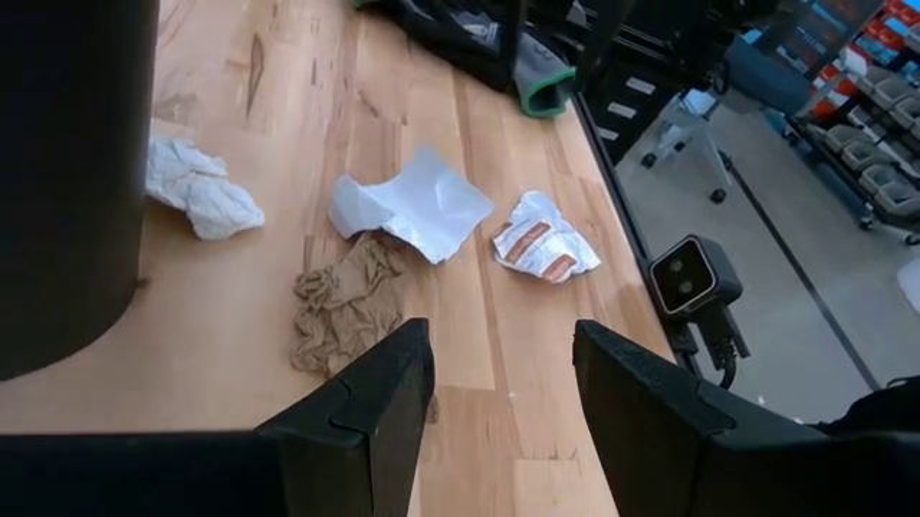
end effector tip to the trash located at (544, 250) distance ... 203 mm
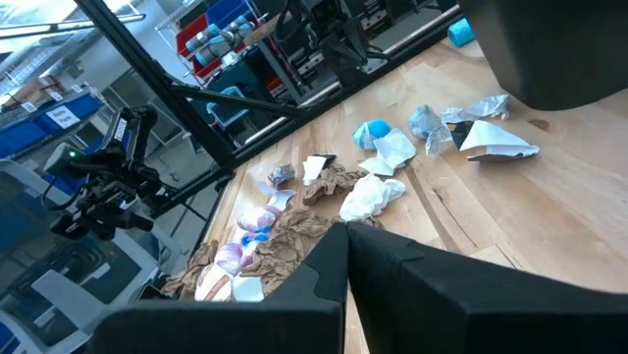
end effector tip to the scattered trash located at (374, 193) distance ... 240 mm
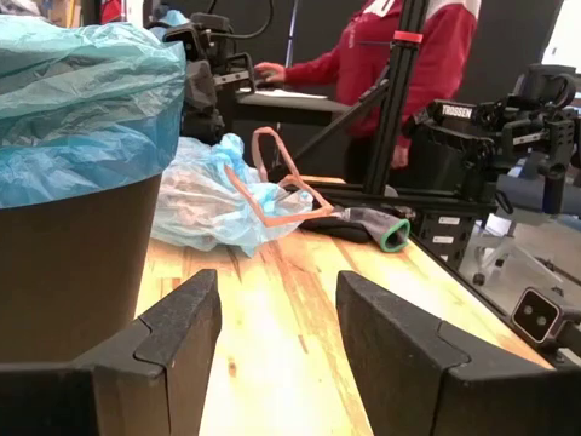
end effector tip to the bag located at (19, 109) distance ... 110 mm
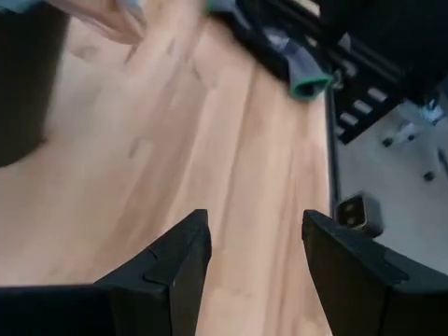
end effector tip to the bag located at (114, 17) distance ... 109 mm
